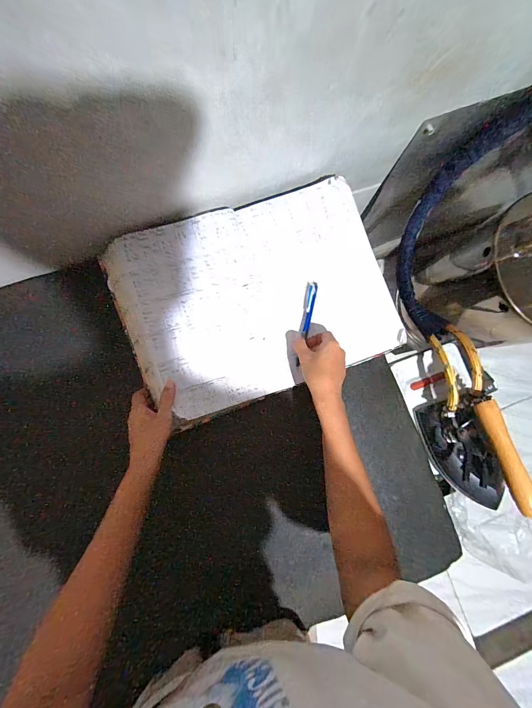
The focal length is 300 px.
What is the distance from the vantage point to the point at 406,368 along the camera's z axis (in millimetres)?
578

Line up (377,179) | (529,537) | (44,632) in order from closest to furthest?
1. (44,632)
2. (377,179)
3. (529,537)

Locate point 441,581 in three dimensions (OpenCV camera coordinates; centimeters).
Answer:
(74.7, 96.9, 128.9)

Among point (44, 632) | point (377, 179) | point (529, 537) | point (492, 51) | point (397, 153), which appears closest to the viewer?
point (44, 632)

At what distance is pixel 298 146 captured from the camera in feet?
1.440

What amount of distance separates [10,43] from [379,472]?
0.823 meters

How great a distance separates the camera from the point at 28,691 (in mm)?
271

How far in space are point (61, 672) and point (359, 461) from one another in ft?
1.222

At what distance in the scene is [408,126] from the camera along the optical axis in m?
0.493

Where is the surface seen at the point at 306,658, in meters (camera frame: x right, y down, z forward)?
(0.034, 0.255, 0.254)

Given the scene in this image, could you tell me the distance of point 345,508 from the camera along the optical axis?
385mm

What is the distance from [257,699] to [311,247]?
1.743 ft

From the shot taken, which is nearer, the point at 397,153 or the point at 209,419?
the point at 209,419

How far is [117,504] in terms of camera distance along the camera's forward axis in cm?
36.5

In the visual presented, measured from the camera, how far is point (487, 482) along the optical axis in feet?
1.638

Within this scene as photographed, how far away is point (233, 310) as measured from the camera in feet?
1.591

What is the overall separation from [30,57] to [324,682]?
2.565ft

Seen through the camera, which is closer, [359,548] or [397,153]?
[359,548]

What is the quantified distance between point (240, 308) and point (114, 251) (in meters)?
0.212

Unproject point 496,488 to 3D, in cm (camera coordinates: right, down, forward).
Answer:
(38.7, 22.7, 50.9)

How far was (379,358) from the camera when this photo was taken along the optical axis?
0.519 meters

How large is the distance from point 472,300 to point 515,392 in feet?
2.002

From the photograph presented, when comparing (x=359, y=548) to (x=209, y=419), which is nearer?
(x=359, y=548)
